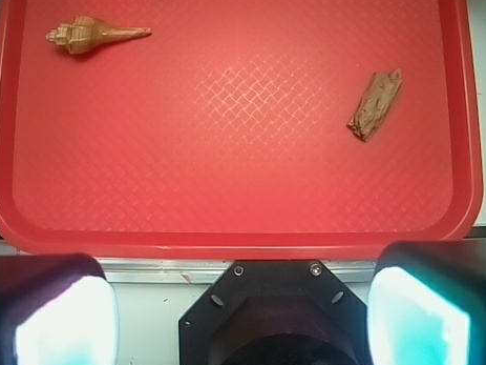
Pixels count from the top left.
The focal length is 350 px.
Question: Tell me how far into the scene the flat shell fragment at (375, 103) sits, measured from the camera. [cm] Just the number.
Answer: 28.7

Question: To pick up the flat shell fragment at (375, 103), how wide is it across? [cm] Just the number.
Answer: 2.3

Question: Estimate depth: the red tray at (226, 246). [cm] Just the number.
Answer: 27.6

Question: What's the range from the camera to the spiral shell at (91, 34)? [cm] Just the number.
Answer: 29.0

